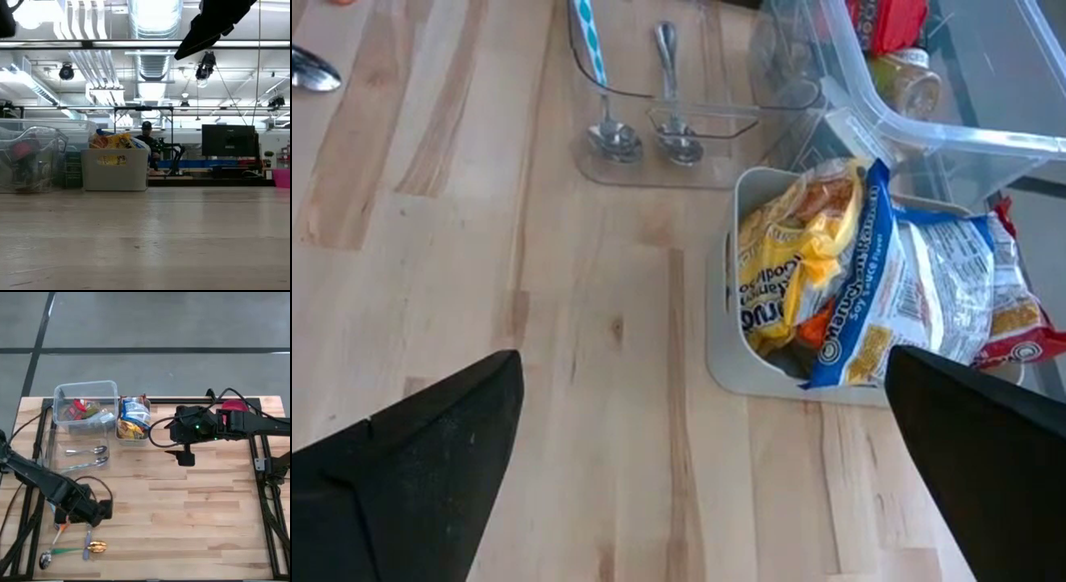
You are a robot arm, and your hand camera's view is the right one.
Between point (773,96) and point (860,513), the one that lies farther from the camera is point (773,96).
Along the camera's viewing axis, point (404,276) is 33.6cm out.
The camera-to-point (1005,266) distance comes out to 33.4cm.
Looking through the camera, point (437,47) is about 42.0cm away.
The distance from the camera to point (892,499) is 36.5cm.
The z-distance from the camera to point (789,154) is 44.6cm.
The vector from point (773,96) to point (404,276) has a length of 34.2cm.
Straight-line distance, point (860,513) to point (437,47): 47.5cm.
